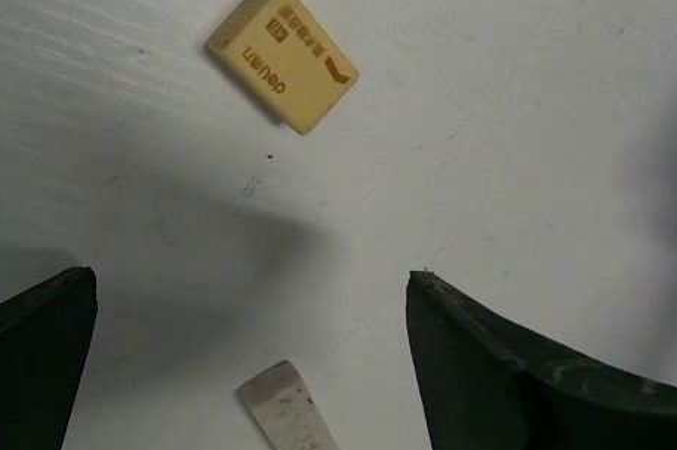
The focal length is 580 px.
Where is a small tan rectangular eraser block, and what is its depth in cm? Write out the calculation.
Pixel: (271, 42)
Endpoints: (237, 7), (335, 102)
Span in the image = √((335 - 237)² + (102 - 7)²) = 136 px
Physical span ≈ 3.4 cm
Depth = focal length × physical span / span in the image = 580 × 3.4 / 136 = 14.5 cm
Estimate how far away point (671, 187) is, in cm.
25.3
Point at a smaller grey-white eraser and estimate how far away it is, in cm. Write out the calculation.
Pixel: (277, 400)
Endpoints: (268, 437), (314, 406)
Span in the image = √((314 - 268)² + (437 - 406)²) = 55 px
Physical span ≈ 2.0 cm
Depth = focal length × physical span / span in the image = 580 × 2.0 / 55 = 21.1 cm
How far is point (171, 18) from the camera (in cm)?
13.6
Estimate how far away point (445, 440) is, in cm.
11.4
